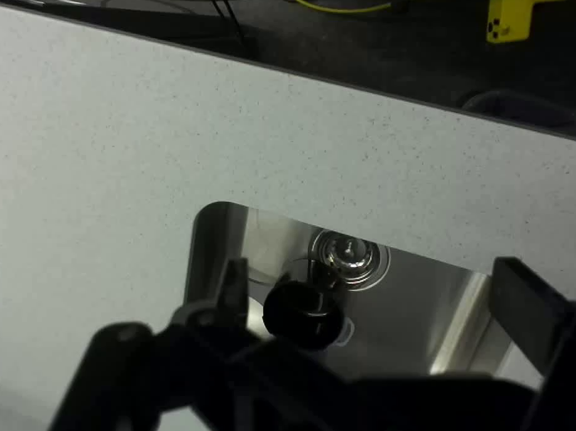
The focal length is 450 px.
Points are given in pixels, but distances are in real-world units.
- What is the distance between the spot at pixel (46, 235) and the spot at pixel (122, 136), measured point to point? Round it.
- The direct distance between the spot at pixel (46, 235) and the spot at pixel (122, 136) works out to 19 centimetres.
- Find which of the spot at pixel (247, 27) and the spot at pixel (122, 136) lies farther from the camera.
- Of the spot at pixel (247, 27) and the spot at pixel (122, 136), the one with the larger depth is the spot at pixel (247, 27).
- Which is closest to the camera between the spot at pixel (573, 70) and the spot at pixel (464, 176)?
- The spot at pixel (573, 70) and the spot at pixel (464, 176) differ in depth, and the closer of them is the spot at pixel (464, 176).
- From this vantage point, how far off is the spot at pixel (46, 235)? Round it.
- The z-distance from the camera to the spot at pixel (46, 235) is 59 centimetres.
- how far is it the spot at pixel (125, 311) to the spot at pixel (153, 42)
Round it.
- The spot at pixel (125, 311) and the spot at pixel (153, 42) are 35 centimetres apart.
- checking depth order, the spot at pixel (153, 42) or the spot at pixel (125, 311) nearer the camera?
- Depth-wise, of the spot at pixel (153, 42) and the spot at pixel (125, 311), the nearer is the spot at pixel (153, 42).
